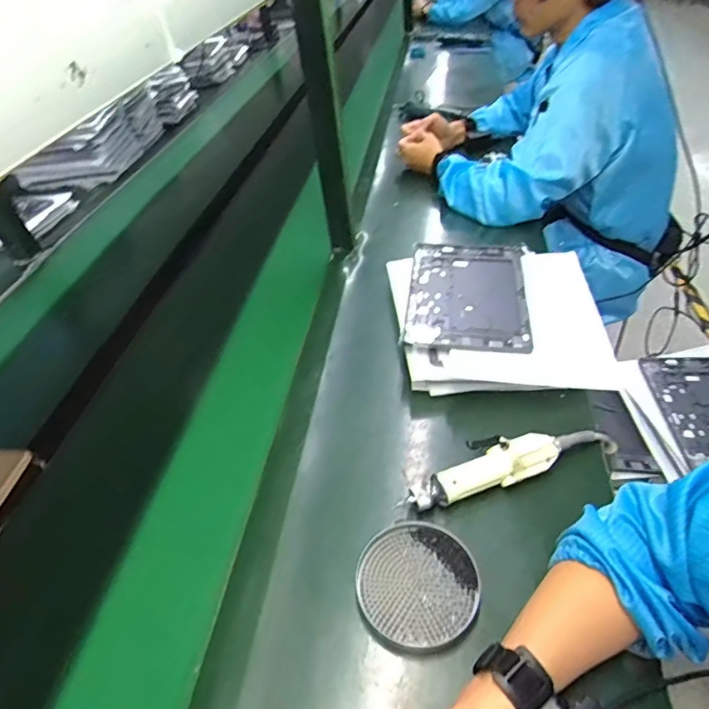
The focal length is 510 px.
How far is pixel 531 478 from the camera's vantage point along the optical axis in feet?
1.798

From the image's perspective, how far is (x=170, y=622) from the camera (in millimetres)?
493

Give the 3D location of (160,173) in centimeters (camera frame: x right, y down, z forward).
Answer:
(-63.0, -58.7, 164.6)

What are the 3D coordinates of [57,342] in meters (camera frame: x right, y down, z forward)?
(-0.624, -0.025, 1.066)

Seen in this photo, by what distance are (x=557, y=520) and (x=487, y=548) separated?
3.21 inches

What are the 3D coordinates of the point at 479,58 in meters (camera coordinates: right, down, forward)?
(0.477, -1.130, 1.935)

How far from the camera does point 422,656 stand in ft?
1.436

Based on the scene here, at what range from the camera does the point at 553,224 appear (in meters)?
1.122

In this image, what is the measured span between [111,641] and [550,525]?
44.3 centimetres

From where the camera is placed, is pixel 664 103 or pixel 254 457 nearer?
pixel 254 457

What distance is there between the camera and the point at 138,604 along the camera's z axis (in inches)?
19.60

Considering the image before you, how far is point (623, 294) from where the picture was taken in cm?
114.9

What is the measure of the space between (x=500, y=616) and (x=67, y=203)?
127.6 cm

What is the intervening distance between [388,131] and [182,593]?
122.8 cm

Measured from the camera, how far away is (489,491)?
54.8 cm

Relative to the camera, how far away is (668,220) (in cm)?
111.6

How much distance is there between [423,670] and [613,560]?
183mm

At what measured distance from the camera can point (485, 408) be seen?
0.646 metres

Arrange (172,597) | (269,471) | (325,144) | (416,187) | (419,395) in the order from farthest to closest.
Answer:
1. (416,187)
2. (325,144)
3. (419,395)
4. (269,471)
5. (172,597)

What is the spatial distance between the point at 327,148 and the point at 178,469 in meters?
0.532

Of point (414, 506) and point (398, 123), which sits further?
point (398, 123)

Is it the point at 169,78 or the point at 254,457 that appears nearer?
the point at 254,457

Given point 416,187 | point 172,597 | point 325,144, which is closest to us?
point 172,597
